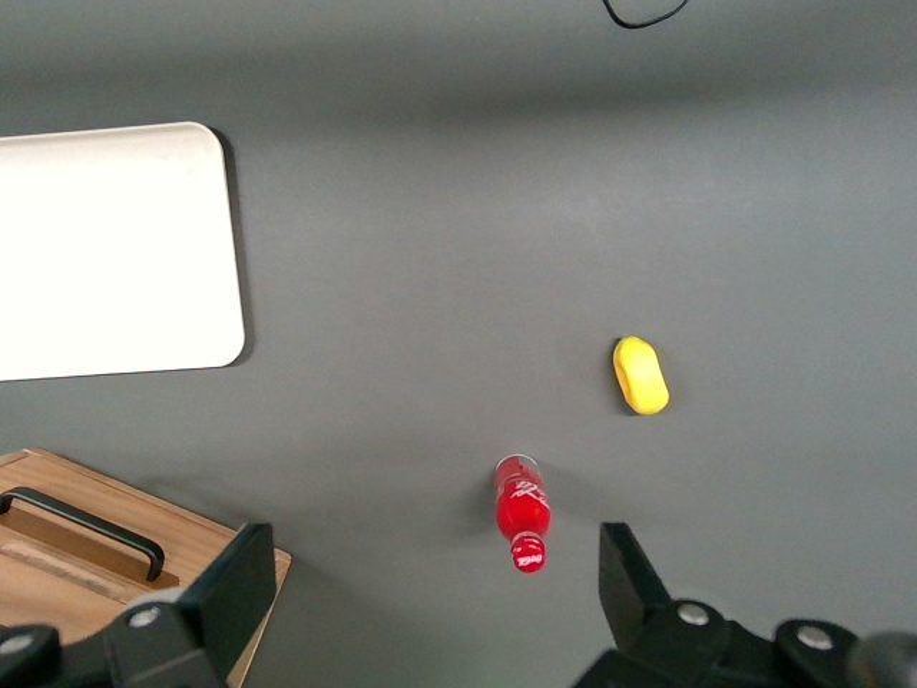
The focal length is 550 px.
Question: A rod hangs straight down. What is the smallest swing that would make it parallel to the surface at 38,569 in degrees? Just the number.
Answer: 9

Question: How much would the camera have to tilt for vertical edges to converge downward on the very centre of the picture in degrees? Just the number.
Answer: 7

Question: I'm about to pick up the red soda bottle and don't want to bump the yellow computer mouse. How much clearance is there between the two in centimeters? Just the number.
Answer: 11.8

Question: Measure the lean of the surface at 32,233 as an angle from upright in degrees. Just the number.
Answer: 90

